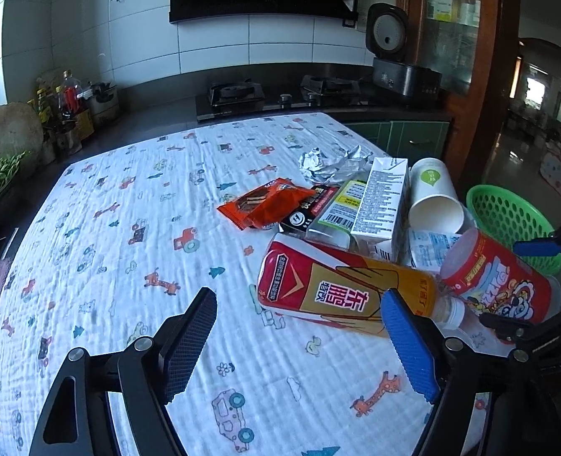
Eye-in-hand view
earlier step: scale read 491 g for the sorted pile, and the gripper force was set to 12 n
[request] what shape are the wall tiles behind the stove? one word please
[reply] rectangular
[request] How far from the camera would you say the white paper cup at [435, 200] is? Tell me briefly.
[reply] Roughly 9.2 in from the viewpoint.
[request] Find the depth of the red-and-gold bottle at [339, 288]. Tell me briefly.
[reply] 7.3 in.
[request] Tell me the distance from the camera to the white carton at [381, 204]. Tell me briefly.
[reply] Looks like 9.4 in.
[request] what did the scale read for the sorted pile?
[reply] 491 g
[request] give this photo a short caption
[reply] robot gripper over packaging on a kitchen table
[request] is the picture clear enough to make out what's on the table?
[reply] yes, the items on the table are reasonably sharp and well lit.
